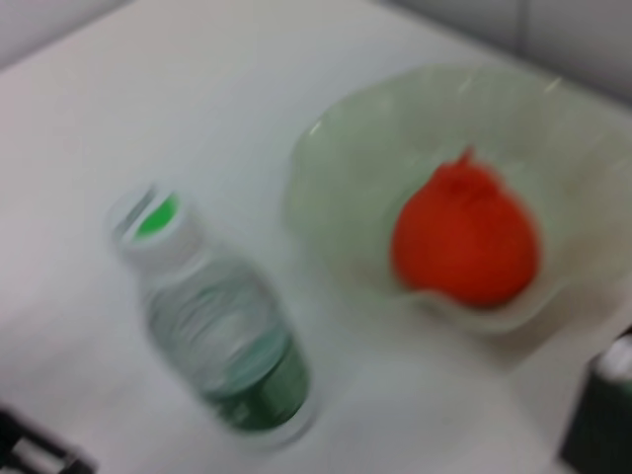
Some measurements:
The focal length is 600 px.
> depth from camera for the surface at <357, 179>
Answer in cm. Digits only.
41.7
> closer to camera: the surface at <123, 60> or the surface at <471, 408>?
surface at <471, 408>
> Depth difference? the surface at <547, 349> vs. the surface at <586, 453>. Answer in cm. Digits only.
6.5
